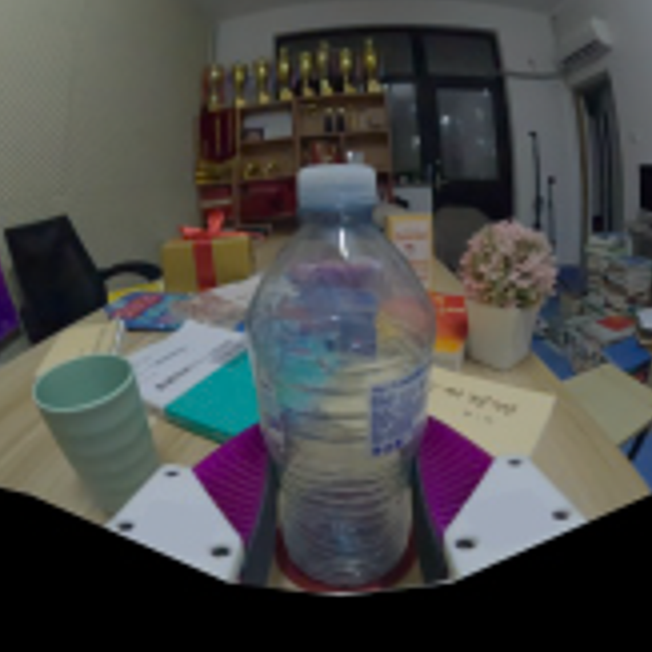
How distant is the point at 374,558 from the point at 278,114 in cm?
354.4

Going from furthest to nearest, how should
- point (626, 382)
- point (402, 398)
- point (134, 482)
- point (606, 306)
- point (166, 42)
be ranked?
point (166, 42) → point (606, 306) → point (626, 382) → point (134, 482) → point (402, 398)

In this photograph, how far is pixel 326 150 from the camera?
2.983m

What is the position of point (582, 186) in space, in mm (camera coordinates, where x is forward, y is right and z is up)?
(2796, 2786, 1419)

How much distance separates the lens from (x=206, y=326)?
0.518 meters

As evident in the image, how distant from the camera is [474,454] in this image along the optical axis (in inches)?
4.23

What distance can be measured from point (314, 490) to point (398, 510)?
0.044 metres

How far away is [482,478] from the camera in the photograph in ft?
0.305

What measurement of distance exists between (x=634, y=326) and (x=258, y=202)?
3.221 metres

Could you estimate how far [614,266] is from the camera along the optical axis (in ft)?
4.930

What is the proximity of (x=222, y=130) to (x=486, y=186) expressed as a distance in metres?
2.725

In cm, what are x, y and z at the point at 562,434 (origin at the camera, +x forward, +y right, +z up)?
(25.1, 20.9, -10.7)

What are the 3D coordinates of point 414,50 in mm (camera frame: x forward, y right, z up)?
(2615, 872, 2743)

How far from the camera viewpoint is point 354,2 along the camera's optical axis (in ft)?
7.925

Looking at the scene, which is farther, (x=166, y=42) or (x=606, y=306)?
(x=166, y=42)

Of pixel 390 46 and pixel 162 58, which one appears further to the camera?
pixel 390 46

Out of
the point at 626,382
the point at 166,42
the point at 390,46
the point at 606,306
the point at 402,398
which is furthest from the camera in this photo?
the point at 390,46

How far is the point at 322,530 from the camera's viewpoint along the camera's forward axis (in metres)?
0.137

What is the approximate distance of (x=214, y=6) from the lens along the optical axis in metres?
2.294

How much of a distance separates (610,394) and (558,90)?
11.886 ft

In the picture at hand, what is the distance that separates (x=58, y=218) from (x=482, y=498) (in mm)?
1918

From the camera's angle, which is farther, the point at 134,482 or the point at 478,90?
the point at 478,90

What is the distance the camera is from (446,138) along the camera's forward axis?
2953 millimetres
